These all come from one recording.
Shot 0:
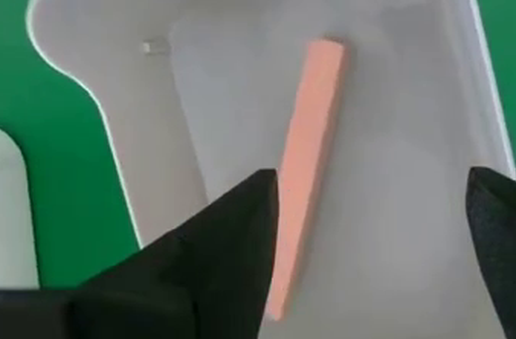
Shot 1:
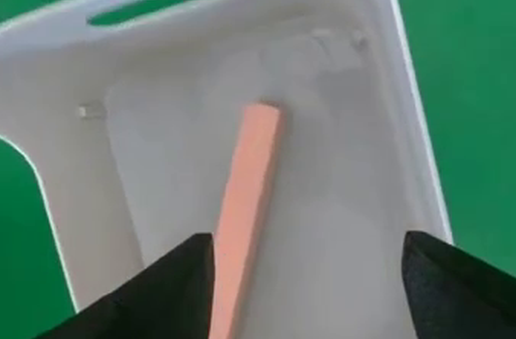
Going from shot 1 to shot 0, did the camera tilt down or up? down
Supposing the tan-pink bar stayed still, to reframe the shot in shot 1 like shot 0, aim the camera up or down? down
